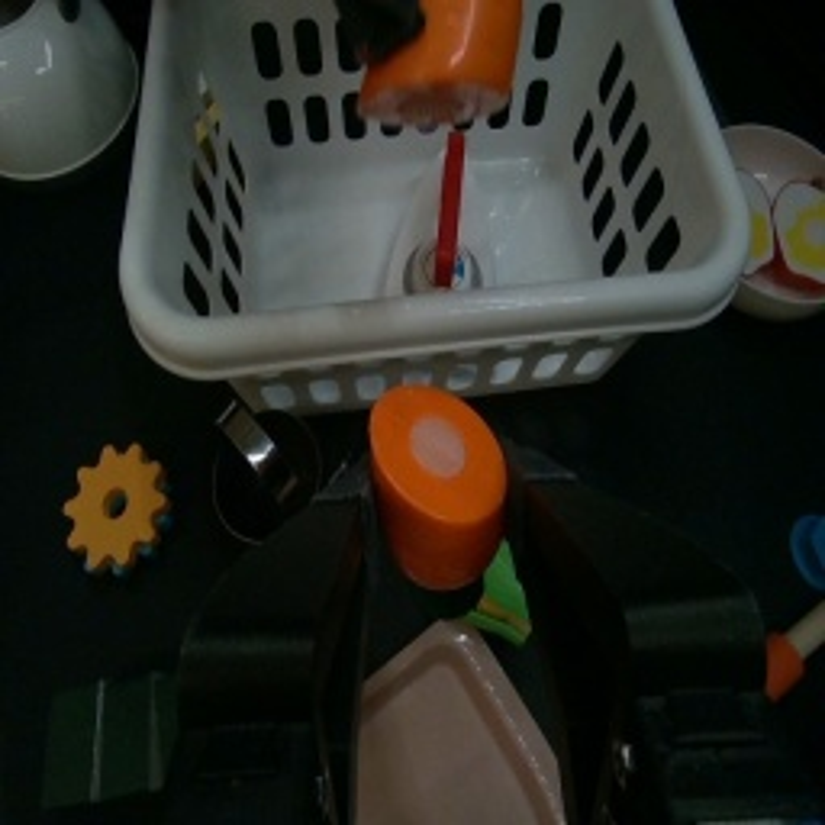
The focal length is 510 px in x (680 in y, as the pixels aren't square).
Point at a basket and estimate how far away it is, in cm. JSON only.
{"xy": [449, 323], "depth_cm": 20.3}
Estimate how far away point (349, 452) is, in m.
0.293
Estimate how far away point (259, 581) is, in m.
0.082
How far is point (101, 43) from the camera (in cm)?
34.7
